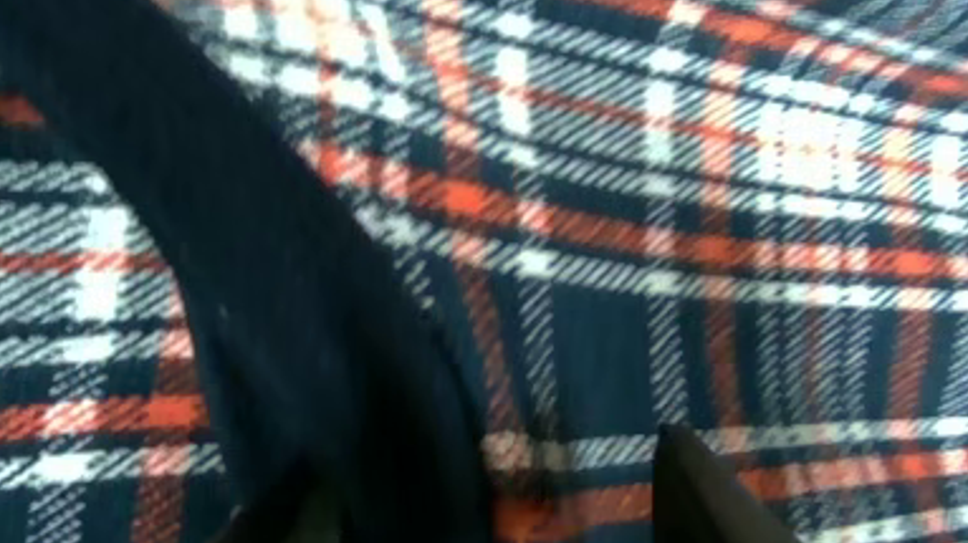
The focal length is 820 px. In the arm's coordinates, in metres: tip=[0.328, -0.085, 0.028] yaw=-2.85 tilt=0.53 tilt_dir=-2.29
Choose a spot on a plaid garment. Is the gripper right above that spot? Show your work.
Plaid garment: pixel (769, 29)
Going straight down, the gripper lands at: (447, 398)
Gap right in the picture: about 0.064 m
Gap up in the picture: about 0.051 m
Picture right, in the arm's axes = (cos(yaw), sin(yaw)) = (cos(-2.85), sin(-2.85)) = (-0.958, -0.287)
Picture up, in the arm's axes = (-sin(yaw), cos(yaw)) = (0.287, -0.958)
Move = gap right * picture right + gap up * picture up = 0.064 * (-0.958, -0.287) + 0.051 * (0.287, -0.958) = (-0.047, -0.067) m
Goal = tip + move = (0.328, -0.085) + (-0.047, -0.067) = (0.281, -0.152) m
Distance to move = sqrt((-0.047)^2 + (-0.067)^2) = 0.082 m
Lined up (within 0.02 m)? 0.082 >= 0.02, so no
